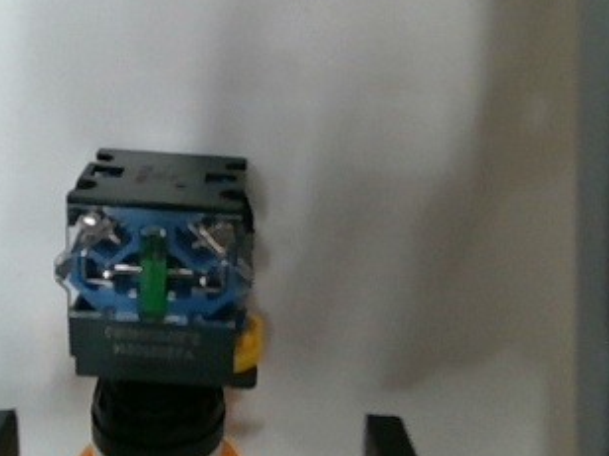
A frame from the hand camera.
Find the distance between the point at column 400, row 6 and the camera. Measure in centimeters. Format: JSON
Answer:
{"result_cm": 14.2}
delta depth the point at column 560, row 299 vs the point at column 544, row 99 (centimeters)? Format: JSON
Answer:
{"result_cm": 2.3}
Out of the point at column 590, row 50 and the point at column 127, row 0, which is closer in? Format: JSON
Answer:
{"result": "point at column 590, row 50"}
